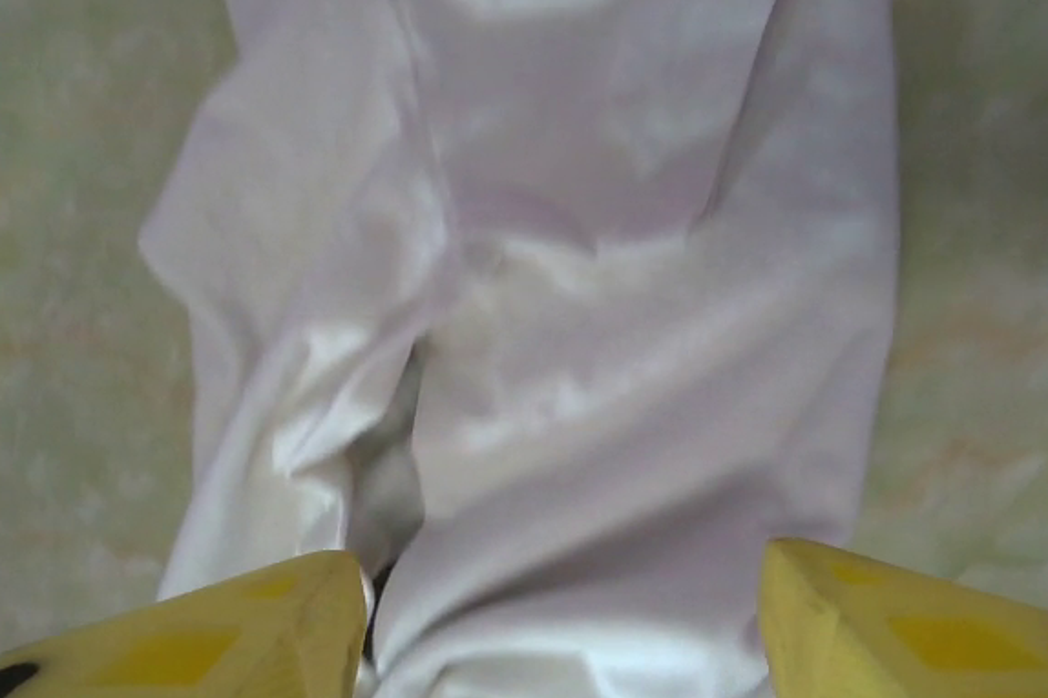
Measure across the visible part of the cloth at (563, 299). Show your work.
Physical size ≈ 21.6 cm
Edges: (183, 299), (891, 299)
Size in the image = 891 - 183 = 708 px
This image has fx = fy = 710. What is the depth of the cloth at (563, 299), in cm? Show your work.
Depth = focal length * physical size / size in the image = 710 * 21.6 / 708 = 21.7 cm
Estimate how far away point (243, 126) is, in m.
0.215
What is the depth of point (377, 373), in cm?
22.5
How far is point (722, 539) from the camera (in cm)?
20.8
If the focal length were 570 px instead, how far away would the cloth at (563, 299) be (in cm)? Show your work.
Depth = focal length * physical size / size in the image = 570 * 21.6 / 708 = 17.4 cm
